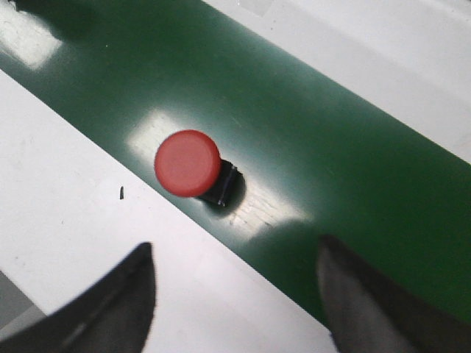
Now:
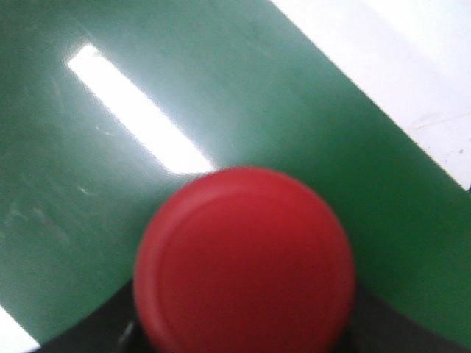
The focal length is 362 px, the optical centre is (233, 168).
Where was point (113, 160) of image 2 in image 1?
[291, 189]
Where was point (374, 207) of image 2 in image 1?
[439, 195]
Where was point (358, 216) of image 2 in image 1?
[431, 201]
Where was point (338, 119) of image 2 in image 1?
[409, 150]
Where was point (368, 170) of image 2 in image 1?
[432, 175]
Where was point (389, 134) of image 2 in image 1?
[440, 154]
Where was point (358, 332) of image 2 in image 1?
on the gripper
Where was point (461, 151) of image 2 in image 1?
out of view
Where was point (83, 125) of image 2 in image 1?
[273, 173]
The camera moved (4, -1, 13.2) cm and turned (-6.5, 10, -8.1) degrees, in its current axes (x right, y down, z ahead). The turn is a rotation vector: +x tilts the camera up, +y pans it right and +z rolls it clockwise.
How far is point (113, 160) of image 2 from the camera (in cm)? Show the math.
Same point in image 1: (291, 189)
Lens distortion: small
Corrected for the turn = (291, 189) rotated by (6.5, -10, 8.1) degrees = (227, 151)
Shift in x = 227 - 113 = 114 px
Pixels from centre = 227 - 233 = -6 px
Depth = (focal length * move right - pixels from centre * move ahead) / shift = (362 * 4 - (-6) * 13.2) / 114 = (1448 - (-79.2)) / 114 = 1527.2 / 114 = 13.4 cm
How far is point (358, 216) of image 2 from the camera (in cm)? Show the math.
Same point in image 1: (431, 201)
Lens distortion: small
Corrected for the turn = (431, 201) rotated by (6.5, -10, 8.1) degrees = (351, 180)
Shift in y = 180 - 216 = -36 px
Pixels from centre = 180 - 168 = 12 px
Depth = (focal length * move down - pixels from centre * move ahead) / shift = (362 * (-1) - 12 * 13.2) / (-36) = (-362 - 158.4) / (-36) = -520.4 / (-36) = 14.5 cm
